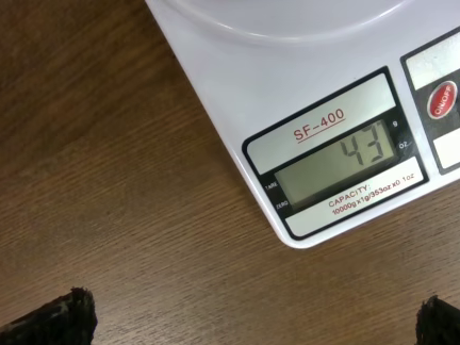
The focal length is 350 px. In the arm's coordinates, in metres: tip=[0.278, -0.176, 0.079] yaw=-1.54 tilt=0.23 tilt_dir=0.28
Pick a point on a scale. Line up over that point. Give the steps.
Scale: pixel (372, 96)
Going straight down, the gripper lands at: (269, 228)
Gap right in the image ≈ 0.042 m
Gap up in the image ≈ 0.062 m
Image right, in the arm's axes = (cos(yaw), sin(yaw)) = (cos(-1.54), sin(-1.54)) = (0.031, -1.000)
Image up, in the arm's axes = (-sin(yaw), cos(yaw)) = (1.000, 0.031)
Move = gap right × image right + gap up × image up = 0.042 × (0.031, -1.000) + 0.062 × (1.000, 0.031) = (0.063, -0.040) m
Target = tip + move = (0.278, -0.176) + (0.063, -0.040) = (0.341, -0.216) m
Length of the move = √(0.063² + (-0.040)²) = 0.075 m
Lined up to begin with (within 0.02 m)? 0.075 ≥ 0.02, so no
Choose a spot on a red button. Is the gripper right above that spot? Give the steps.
Red button: pixel (443, 97)
Going straight down, the gripper lands at: (269, 228)
Gap right in the image ≈ 0.072 m
Gap up in the image ≈ 0.062 m
Image right, in the arm's axes = (cos(yaw), sin(yaw)) = (cos(-1.54), sin(-1.54)) = (0.031, -1.000)
Image up, in the arm's axes = (-sin(yaw), cos(yaw)) = (1.000, 0.031)
Move = gap right × image right + gap up × image up = 0.072 × (0.031, -1.000) + 0.062 × (1.000, 0.031) = (0.064, -0.070) m
Target = tip + move = (0.278, -0.176) + (0.064, -0.070) = (0.342, -0.246) m
Length of the move = √(0.064² + (-0.070)²) = 0.095 m
Lined up (within 0.02 m)? 0.095 ≥ 0.02, so no
